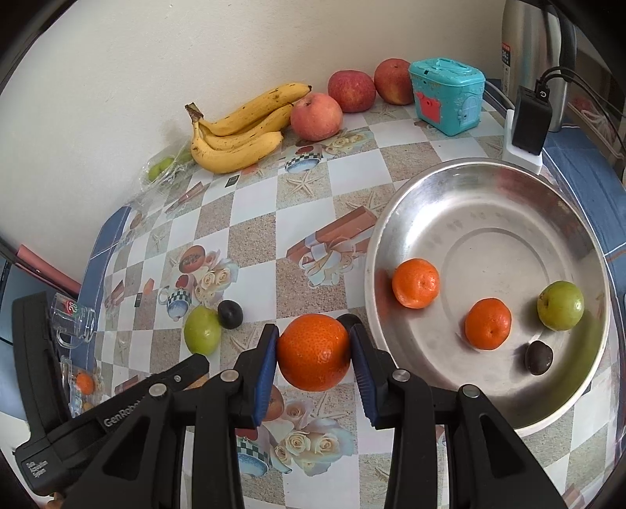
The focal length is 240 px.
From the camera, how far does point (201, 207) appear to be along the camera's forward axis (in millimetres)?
330

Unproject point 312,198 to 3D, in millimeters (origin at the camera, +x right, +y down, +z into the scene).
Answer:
(1, -78, 256)

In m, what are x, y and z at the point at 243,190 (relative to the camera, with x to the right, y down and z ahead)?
(-0.093, -0.106, 0.303)

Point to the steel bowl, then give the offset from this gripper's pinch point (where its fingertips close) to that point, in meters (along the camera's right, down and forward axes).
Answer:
[488, 176], offset (0.167, -0.125, 0.041)

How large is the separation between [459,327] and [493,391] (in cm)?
6.1

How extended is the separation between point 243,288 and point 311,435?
15.7 cm

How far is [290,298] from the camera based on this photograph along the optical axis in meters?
0.218

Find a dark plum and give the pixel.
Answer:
[538,356]

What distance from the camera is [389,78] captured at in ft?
0.818

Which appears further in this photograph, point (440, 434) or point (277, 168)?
point (277, 168)

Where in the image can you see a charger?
[527,123]

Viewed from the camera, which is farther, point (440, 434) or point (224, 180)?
point (224, 180)

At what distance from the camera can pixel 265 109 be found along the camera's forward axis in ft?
1.006

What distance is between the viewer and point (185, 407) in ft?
0.211

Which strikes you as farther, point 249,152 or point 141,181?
point 141,181

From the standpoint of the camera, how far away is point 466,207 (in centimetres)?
18.8

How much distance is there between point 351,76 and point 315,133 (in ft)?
0.381

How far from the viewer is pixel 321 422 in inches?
6.38

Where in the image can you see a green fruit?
(560, 305)

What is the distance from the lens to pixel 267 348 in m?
0.097

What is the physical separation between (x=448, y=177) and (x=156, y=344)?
0.385 metres
